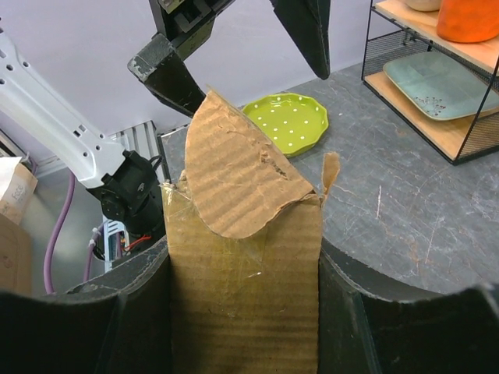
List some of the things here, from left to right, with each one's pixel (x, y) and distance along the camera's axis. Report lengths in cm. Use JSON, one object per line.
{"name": "cardboard box", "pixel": [15, 242], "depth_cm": 50.2}
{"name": "cardboard box", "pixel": [17, 184], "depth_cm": 59.2}
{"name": "cardboard box", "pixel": [244, 227], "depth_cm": 8.6}
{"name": "green polka dot plate", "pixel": [295, 123], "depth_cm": 62.7}
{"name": "light blue rectangular plate", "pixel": [439, 86], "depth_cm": 59.3}
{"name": "wood and metal shelf", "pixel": [461, 140], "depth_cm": 51.1}
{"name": "orange container", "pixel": [466, 21], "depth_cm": 40.4}

